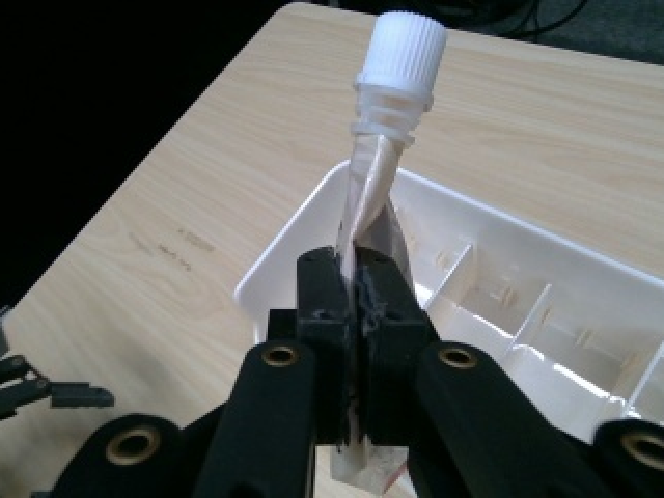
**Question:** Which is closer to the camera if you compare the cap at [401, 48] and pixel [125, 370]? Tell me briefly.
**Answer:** The cap at [401, 48].

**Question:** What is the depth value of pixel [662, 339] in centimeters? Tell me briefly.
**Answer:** That's 23.1 cm.

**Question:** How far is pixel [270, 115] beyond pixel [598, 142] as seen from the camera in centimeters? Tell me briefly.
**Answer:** I'd say 11.5 cm.

